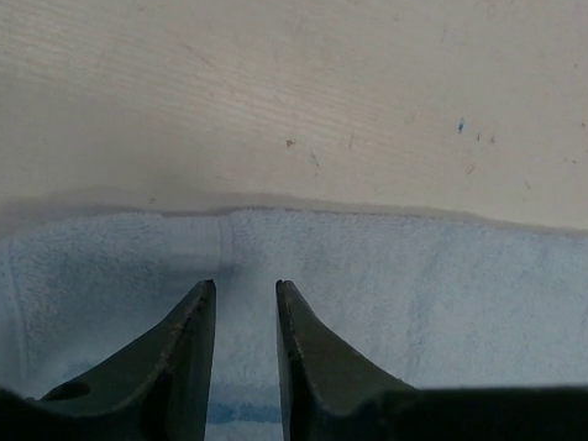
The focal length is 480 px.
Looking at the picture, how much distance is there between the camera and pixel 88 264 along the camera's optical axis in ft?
0.54

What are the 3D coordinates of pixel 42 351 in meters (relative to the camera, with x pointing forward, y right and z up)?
(0.165, -0.088, -0.046)

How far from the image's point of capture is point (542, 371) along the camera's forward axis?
25.0 cm

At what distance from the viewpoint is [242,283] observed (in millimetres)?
186

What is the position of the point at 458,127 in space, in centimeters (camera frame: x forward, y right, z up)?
(20.7, 7.0, 4.0)

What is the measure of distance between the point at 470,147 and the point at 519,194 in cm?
3.7

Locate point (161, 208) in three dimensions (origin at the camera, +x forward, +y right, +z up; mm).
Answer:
(170, -48, 4)

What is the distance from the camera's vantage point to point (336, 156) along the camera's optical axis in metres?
0.19

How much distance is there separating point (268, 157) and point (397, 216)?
2.42 inches

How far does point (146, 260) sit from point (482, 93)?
0.15m

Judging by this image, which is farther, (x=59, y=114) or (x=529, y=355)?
(x=529, y=355)

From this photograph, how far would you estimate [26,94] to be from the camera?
0.15m

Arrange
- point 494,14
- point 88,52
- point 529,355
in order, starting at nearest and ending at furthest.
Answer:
point 88,52 < point 494,14 < point 529,355

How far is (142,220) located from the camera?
0.553 feet

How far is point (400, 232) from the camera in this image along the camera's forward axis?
0.21 metres

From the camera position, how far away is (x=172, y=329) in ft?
0.34

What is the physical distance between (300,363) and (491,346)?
17.9 centimetres

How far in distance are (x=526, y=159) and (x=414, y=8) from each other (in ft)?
0.29

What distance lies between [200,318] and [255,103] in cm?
9.0

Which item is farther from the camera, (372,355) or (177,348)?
(372,355)

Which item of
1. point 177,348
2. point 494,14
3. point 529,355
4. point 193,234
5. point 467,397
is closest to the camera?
point 467,397

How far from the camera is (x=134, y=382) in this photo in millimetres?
76

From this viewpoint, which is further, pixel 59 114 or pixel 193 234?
pixel 193 234
